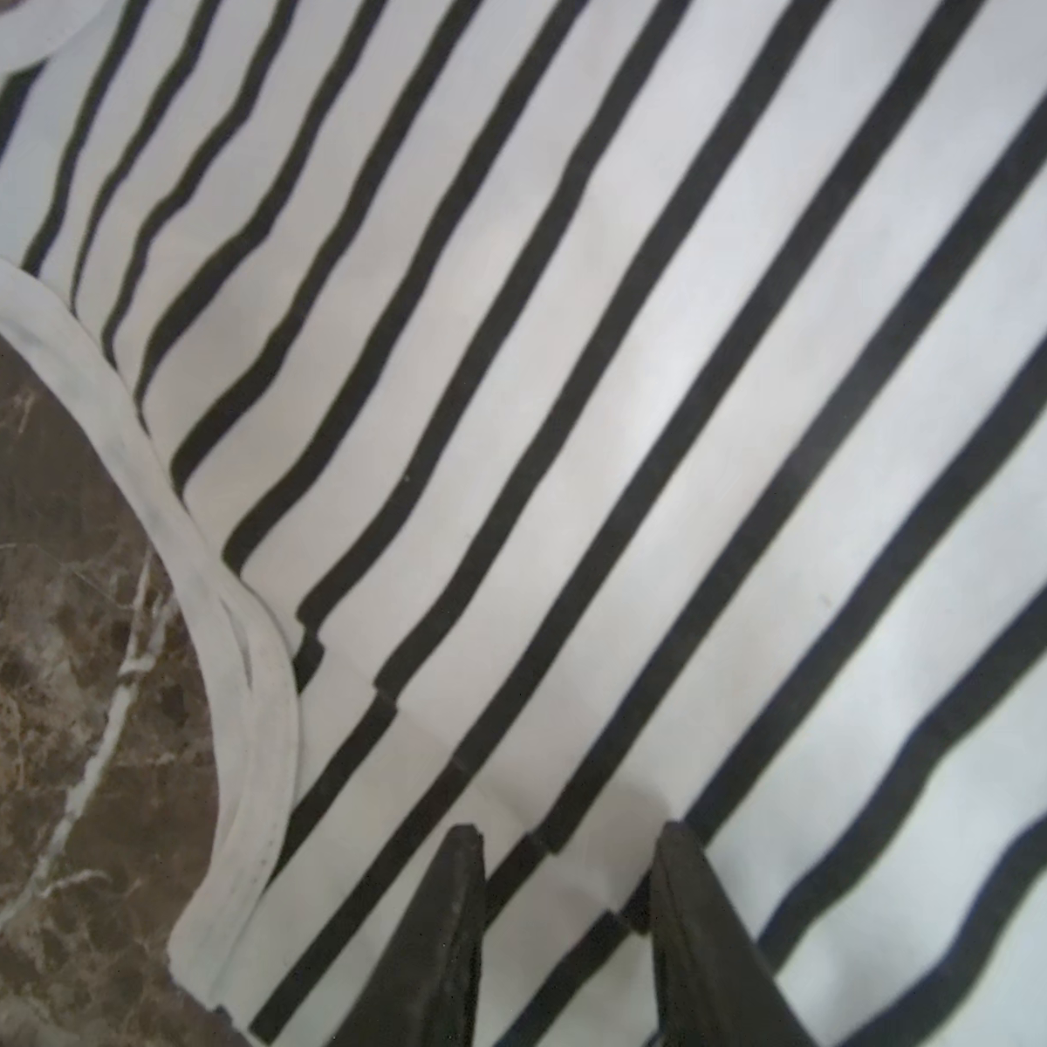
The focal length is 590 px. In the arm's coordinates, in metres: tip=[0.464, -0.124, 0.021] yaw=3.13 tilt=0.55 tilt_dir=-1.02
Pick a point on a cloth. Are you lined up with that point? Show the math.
Cloth: at (746, 416)
Where the gripper would land: (581, 830)
Offset right in the picture ≈ 0.027 m
Offset up in the picture ≈ 0.065 m
Picture right, in the arm's axes = (cos(yaw), sin(yaw)) = (cos(3.13), sin(3.13)) = (-1.000, 0.012)
Picture up, in the arm's axes = (-sin(yaw), cos(yaw)) = (-0.012, -1.000)
Move = offset right × picture right + offset up × picture up = 0.027 × (-1.000, 0.012) + 0.065 × (-0.012, -1.000) = (-0.028, -0.065) m
Target = tip + move = (0.464, -0.124) + (-0.028, -0.065) = (0.436, -0.189) m
Distance to move = √((-0.028)² + (-0.065)²) = 0.071 m
Lined up (within 0.02 m)? 0.071 ≥ 0.02, so no
